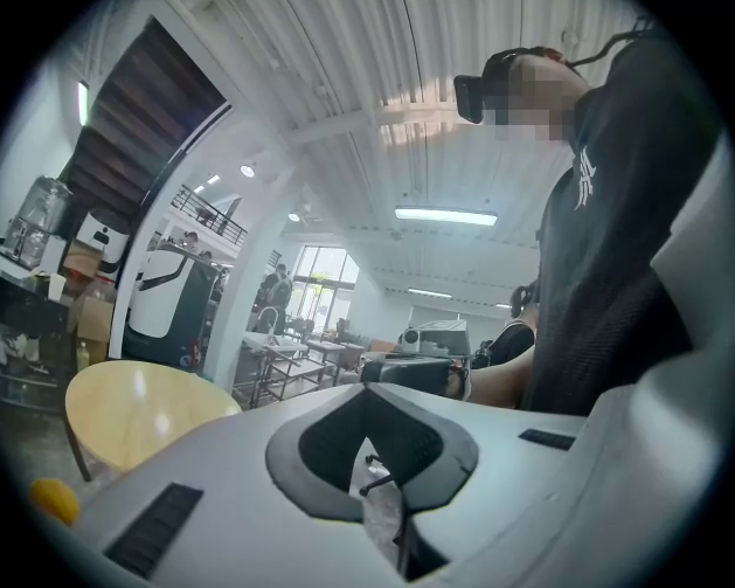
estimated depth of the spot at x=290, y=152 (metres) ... 1.49
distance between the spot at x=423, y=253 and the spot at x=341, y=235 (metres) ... 1.62
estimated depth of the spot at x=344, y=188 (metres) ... 2.19
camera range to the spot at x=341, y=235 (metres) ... 2.95
